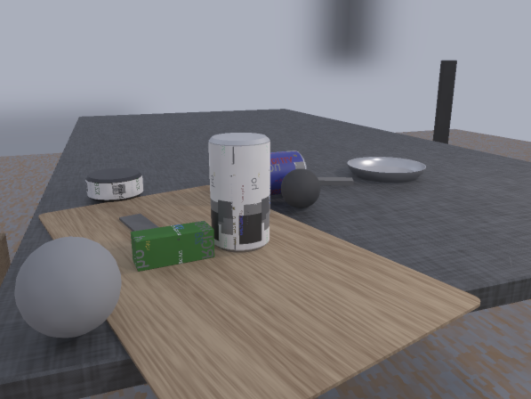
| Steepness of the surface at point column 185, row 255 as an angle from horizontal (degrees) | 90 deg |
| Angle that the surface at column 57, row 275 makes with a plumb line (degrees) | 40 deg |
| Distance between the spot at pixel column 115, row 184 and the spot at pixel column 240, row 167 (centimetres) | 28 cm |
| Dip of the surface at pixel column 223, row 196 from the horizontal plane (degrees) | 90 deg |
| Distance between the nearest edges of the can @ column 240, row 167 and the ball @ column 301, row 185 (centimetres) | 10 cm |
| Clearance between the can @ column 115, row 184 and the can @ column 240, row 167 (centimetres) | 21 cm |
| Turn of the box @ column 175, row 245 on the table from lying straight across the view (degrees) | 26 deg |
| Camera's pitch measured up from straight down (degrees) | 73 deg |
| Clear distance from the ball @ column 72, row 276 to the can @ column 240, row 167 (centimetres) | 14 cm |
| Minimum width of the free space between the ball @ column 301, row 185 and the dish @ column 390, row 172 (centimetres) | 16 cm |
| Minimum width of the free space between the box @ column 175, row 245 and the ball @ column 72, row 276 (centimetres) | 6 cm |
